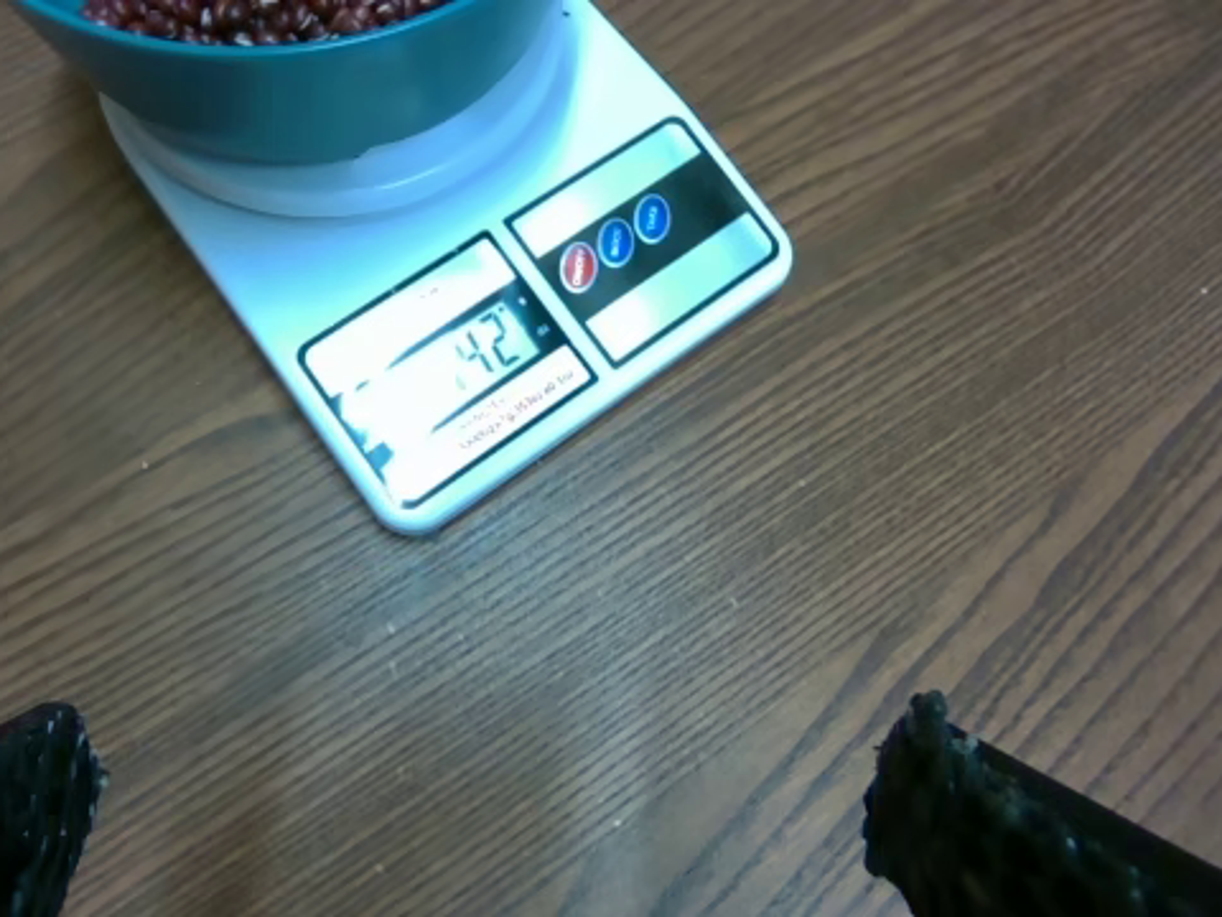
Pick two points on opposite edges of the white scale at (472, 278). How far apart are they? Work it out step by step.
Physical span ≈ 15.0 cm
Edges: (251, 330), (638, 57)
Apparent span = √((638 - 251)² + (330 - 57)²) = 474 px
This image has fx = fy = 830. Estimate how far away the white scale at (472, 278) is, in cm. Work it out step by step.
Depth = focal length · physical span / apparent span = 830 · 15.0 / 474 = 26.3 cm
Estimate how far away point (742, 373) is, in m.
0.259
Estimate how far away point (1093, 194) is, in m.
0.283
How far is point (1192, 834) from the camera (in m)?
0.225
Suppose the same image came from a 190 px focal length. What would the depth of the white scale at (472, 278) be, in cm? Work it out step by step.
Depth = focal length · physical span / apparent span = 190 · 15.0 / 474 = 6.0 cm
